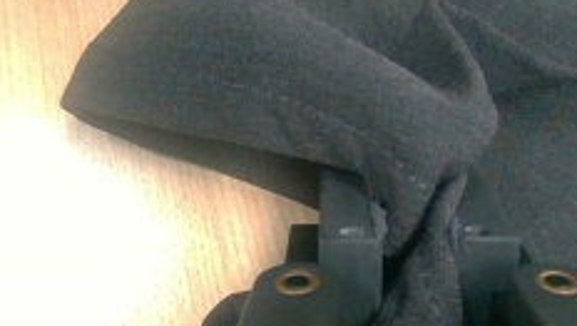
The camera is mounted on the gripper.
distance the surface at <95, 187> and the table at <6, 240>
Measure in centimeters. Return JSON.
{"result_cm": 2.1}
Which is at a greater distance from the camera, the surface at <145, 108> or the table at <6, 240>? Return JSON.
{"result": "table at <6, 240>"}
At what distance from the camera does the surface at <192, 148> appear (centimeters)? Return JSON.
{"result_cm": 10.8}
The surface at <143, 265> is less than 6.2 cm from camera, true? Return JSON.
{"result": false}
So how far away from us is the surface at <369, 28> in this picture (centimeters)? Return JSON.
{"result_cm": 12.0}
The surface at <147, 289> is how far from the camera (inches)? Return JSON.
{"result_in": 4.7}
